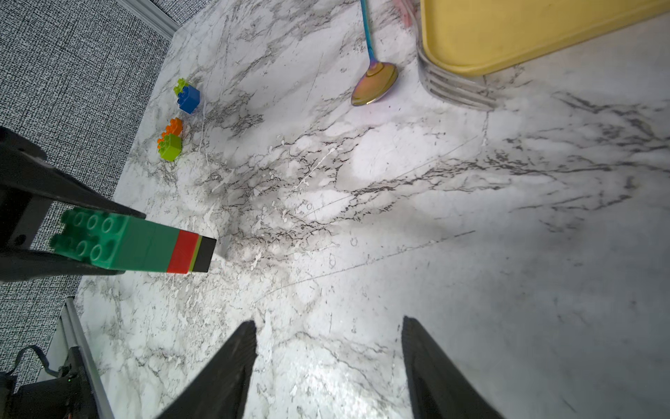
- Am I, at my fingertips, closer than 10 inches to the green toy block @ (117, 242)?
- yes
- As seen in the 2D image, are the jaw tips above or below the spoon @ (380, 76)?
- below
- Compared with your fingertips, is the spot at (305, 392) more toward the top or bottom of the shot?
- bottom
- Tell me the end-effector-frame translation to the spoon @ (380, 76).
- right: 1.6 inches, up: 3.5 inches and forward: 5.5 inches
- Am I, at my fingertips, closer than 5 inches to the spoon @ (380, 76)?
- no
